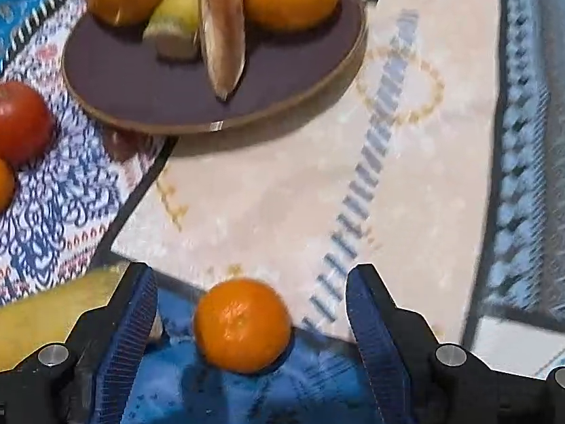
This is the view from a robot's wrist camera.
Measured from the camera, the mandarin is 145 millimeters away.
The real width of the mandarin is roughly 37 millimeters.
